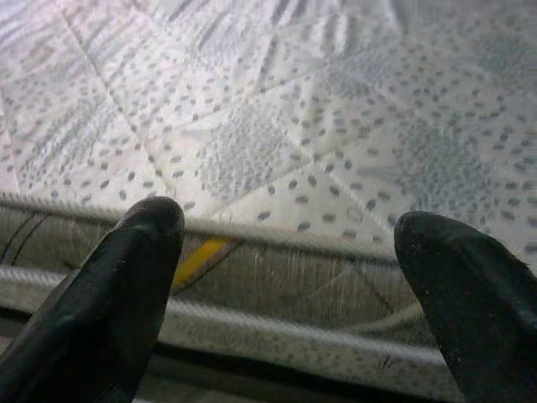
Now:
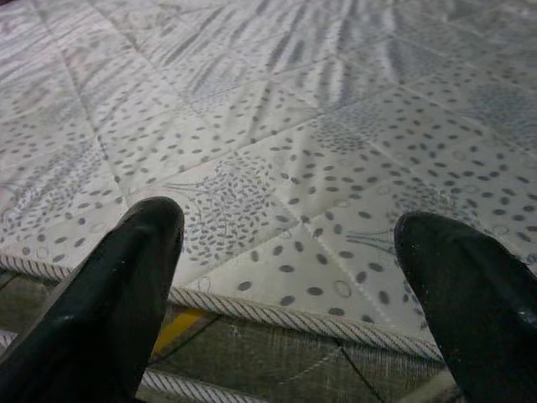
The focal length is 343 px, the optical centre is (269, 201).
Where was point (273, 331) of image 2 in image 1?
[292, 253]
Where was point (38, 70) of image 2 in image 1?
[40, 30]
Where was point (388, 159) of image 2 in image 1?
[394, 103]
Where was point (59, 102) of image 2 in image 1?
[66, 59]
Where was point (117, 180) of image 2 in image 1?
[134, 129]
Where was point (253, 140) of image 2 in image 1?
[263, 90]
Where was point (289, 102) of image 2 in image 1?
[295, 53]
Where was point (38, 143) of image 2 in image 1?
[51, 98]
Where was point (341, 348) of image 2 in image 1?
[353, 266]
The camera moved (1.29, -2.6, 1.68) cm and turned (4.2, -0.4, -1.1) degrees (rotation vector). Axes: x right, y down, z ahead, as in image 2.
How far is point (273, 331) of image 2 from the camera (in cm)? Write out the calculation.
Same point in image 1: (292, 253)
Lens distortion: small
Without the rotation = (292, 253) rotated by (-4.2, 0.4, 1.1) degrees = (293, 280)
Parallax in y = 280 − 331 = -51 px
Pixels from centre = 280 − 201 = 79 px
Depth = (focal length × move down − pixels from centre × move ahead) ÷ parallax = (343 × (-2.6) − 79 × 1.68) ÷ (-51) = (-891.8 − 132.72) ÷ (-51) = -1024.52 ÷ (-51) = 20.1 cm
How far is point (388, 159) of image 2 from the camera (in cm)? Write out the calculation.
Same point in image 1: (394, 103)
Lens distortion: small
Without the rotation = (394, 103) rotated by (-4.2, 0.4, 1.1) degrees = (396, 132)
Parallax in y = 132 − 159 = -27 px
Pixels from centre = 132 − 201 = -69 px
Depth = (focal length × move down − pixels from centre × move ahead) ÷ parallax = (343 × (-2.6) − (-69) × 1.68) ÷ (-27) = (-891.8 − (-115.92)) ÷ (-27) = -775.88 ÷ (-27) = 28.7 cm
